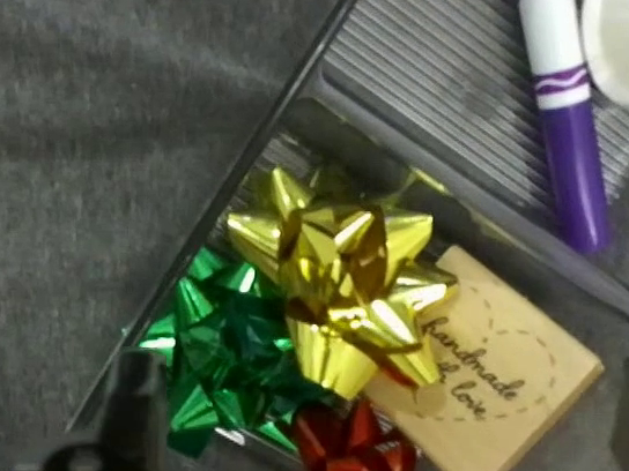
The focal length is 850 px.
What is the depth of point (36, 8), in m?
0.228
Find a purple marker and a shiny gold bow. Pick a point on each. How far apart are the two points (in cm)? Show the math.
Purple marker: at (571, 194), depth ~ 23.9 cm
Shiny gold bow: at (335, 246), depth ~ 21.1 cm
Offset in the image plane ~ 7.1 cm
Depth offset = 23.9 - 21.1 = 2.8 cm
Straight-line distance = sqrt(offset in the image plane**2 + depth offset**2) = sqrt(7.1**2 + 2.8**2) = 7.6 cm
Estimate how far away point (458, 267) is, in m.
0.235
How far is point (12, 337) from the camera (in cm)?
25.2
